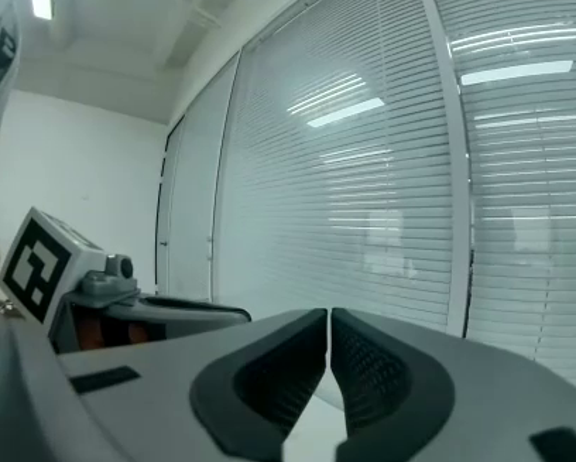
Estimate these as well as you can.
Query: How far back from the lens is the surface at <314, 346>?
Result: I'd estimate 9.6 centimetres.
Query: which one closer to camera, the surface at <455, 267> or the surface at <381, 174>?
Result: That would be the surface at <455, 267>.
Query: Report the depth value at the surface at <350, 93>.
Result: About 52.7 centimetres.
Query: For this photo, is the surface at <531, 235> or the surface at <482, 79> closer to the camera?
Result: It looks like the surface at <531, 235> is nearer.
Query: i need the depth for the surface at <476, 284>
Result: Maybe 30.4 centimetres.
